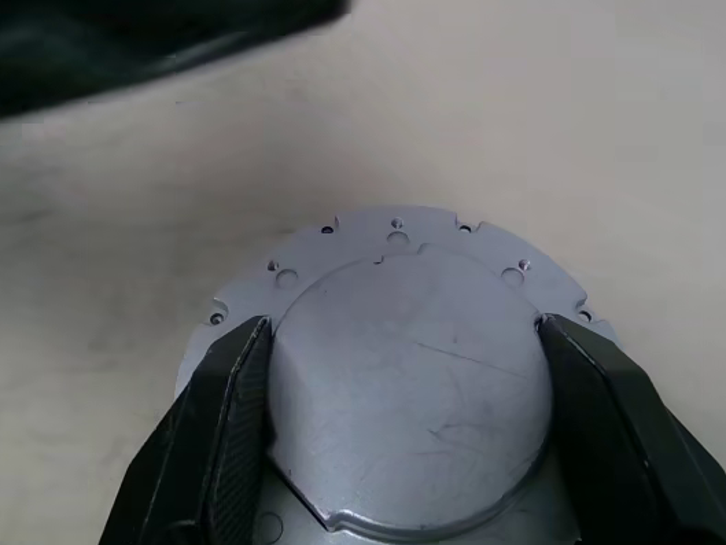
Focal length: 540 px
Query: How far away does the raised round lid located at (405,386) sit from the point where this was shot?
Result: about 9.5 cm
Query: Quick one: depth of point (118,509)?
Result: about 6.3 cm
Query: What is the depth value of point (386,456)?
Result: about 8.8 cm
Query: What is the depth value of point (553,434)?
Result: about 9.3 cm
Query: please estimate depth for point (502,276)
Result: about 11.2 cm
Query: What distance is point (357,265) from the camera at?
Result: about 10.9 cm
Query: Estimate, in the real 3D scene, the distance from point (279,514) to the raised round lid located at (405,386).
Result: about 2.9 cm
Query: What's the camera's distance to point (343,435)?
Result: about 9.0 cm
